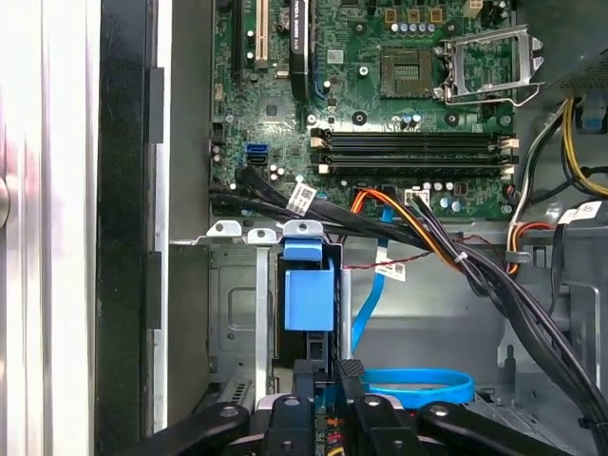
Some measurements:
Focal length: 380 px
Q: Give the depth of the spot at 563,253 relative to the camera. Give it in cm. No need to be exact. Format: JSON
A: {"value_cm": 24}
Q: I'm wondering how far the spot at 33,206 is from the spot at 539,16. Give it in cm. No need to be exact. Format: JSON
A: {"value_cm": 44}
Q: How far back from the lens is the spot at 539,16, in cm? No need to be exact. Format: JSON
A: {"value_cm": 28}
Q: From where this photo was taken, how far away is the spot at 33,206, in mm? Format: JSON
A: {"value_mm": 331}
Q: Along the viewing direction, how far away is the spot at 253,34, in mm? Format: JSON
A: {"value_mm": 301}
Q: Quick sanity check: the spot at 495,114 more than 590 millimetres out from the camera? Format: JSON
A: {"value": false}
